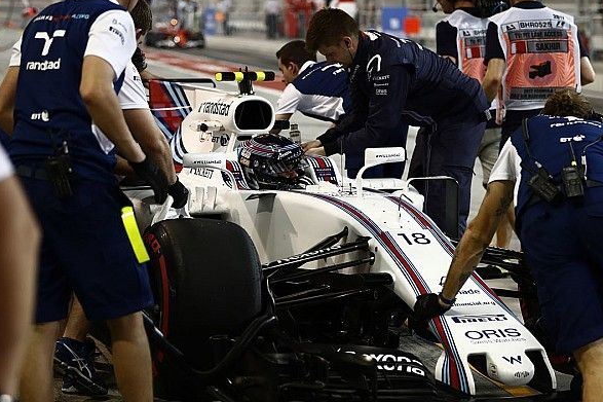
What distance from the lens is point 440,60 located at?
7.13 meters

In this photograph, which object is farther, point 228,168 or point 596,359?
point 228,168

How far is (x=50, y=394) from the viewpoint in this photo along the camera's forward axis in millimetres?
4611

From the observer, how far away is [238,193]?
6147 mm

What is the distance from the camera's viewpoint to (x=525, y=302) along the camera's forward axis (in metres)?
5.73

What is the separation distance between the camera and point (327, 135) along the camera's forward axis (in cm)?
710

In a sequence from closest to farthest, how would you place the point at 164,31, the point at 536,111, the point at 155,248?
the point at 155,248 → the point at 536,111 → the point at 164,31

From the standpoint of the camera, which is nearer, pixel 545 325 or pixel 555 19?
pixel 545 325

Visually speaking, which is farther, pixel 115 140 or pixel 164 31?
pixel 164 31

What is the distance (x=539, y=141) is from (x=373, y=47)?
2141 millimetres

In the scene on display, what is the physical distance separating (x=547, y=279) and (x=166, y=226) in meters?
1.54

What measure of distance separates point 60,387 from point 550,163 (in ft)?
8.40

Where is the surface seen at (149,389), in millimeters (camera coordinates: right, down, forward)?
(-521, 644, 4680)

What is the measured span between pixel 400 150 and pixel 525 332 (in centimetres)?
142

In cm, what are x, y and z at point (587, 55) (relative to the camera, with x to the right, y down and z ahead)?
(179, -91, 855)

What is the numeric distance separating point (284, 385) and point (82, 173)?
3.38 feet

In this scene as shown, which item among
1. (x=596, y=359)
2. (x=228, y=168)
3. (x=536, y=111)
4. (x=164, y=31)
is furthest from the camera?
(x=164, y=31)

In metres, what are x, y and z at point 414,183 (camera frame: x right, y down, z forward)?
(0.70, -0.11, 8.41)

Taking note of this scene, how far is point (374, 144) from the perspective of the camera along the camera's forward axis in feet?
22.3

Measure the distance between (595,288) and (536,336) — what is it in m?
0.92

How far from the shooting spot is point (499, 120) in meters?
8.33

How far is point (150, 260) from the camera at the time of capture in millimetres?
5309

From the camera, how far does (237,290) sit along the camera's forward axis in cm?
512
